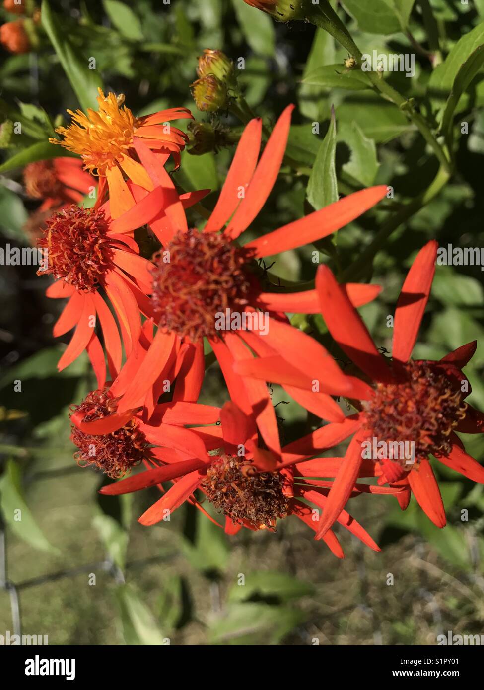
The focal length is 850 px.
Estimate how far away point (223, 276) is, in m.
0.12
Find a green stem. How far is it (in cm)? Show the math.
Position in the image: (395, 224)
Opposite edges: (344, 279), (447, 171)
Size in pixels = √((447 − 344)² + (279 − 171)²) = 149 px
Physical size ≈ 2.5 cm
Depth = focal length × physical size ÷ size in pixels = 850 × 2.5 ÷ 149 = 14.3 cm
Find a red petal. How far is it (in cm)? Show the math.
Position in the image: (317, 224)
Opposite edges: (245, 248), (386, 190)
Size in pixels = √((386 − 245)² + (248 − 190)²) = 152 px
Physical size ≈ 2.1 cm
Depth = focal length × physical size ÷ size in pixels = 850 × 2.1 ÷ 152 = 11.7 cm
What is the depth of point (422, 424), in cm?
12.3
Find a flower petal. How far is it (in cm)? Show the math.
Position in the image: (261, 176)
Opposite edges: (234, 239), (293, 106)
Size in pixels = √((293 − 234)² + (239 − 106)²) = 145 px
Physical size ≈ 2.0 cm
Depth = focal length × physical size ÷ size in pixels = 850 × 2.0 ÷ 145 = 11.7 cm
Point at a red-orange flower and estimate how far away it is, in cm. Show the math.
Position in the image: (235, 283)
Opposite edges: (233, 399), (291, 106)
Size in pixels = √((291 − 233)² + (399 − 106)²) = 299 px
Physical size ≈ 4.3 cm
Depth = focal length × physical size ÷ size in pixels = 850 × 4.3 ÷ 299 = 12.2 cm
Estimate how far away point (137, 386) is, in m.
0.12
